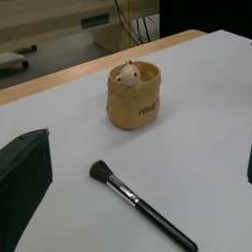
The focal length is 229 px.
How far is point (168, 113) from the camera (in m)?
0.38
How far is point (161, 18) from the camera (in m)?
1.55
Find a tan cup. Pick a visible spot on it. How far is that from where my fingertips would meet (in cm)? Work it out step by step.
Where the fingertips would meet: at (146, 140), depth ~ 11.4 cm
Tan cup: at (132, 100), depth ~ 31.5 cm
Ahead = object depth - fingertip depth = 31.5 - 11.4 = 20.1 cm
Right of the fingertips ~ -0.1 cm
Down from the fingertips ~ -4.3 cm
Straight-line distance = sqrt(ahead**2 + right**2 + down**2) = sqrt(20.1**2 + (-0.1)**2 + (-4.3)**2) = 20.6 cm
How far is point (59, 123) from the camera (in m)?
0.37
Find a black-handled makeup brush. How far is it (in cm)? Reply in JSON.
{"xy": [140, 203], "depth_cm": 24.8}
